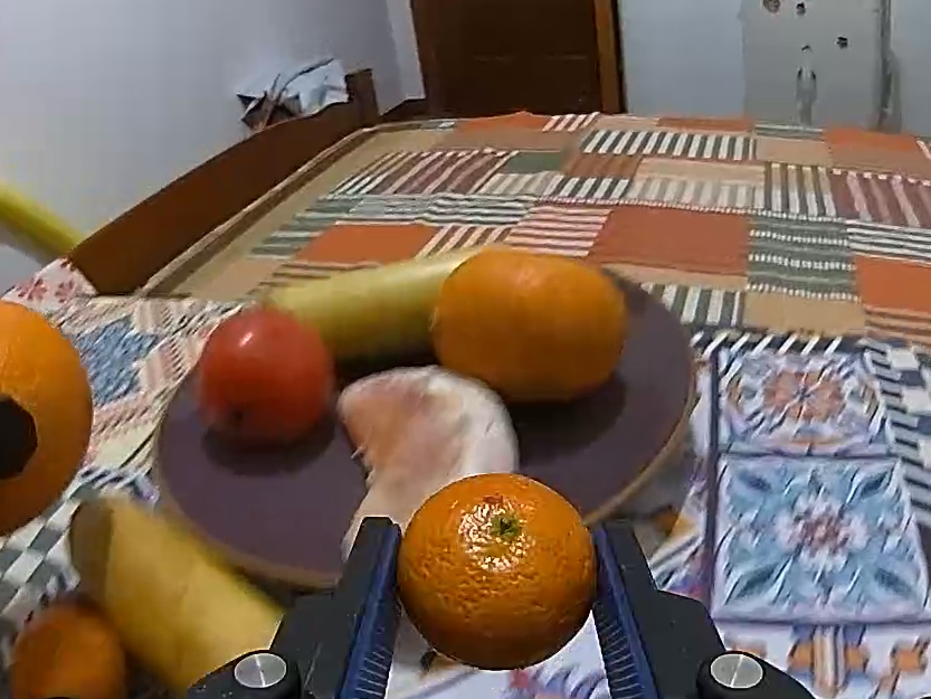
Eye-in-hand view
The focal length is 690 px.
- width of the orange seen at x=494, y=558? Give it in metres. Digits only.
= 0.031
